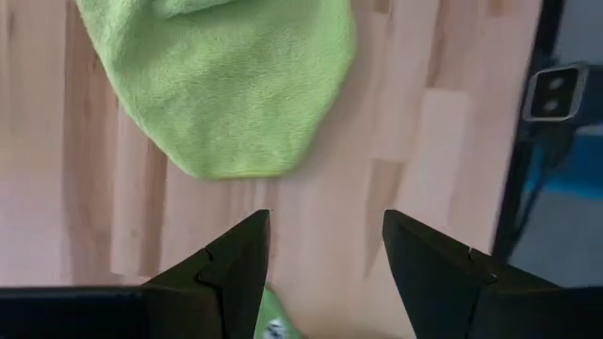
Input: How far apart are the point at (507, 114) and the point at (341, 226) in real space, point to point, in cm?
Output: 19.1 cm
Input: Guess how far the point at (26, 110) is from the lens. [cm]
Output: 25.3 cm
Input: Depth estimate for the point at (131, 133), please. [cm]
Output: 26.4 cm
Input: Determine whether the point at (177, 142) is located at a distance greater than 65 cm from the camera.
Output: no
